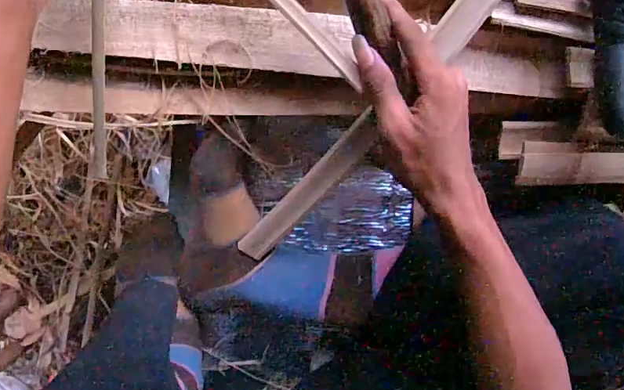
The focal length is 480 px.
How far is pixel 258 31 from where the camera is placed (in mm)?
363

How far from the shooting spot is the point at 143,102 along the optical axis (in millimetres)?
396

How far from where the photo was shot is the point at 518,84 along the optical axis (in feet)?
1.241

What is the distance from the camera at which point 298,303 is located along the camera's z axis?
50.2 cm

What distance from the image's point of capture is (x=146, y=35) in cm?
35.8

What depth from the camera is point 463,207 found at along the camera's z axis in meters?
0.329

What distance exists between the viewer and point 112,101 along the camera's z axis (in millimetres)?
398

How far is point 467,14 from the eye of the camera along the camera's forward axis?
344 mm

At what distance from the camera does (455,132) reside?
315mm
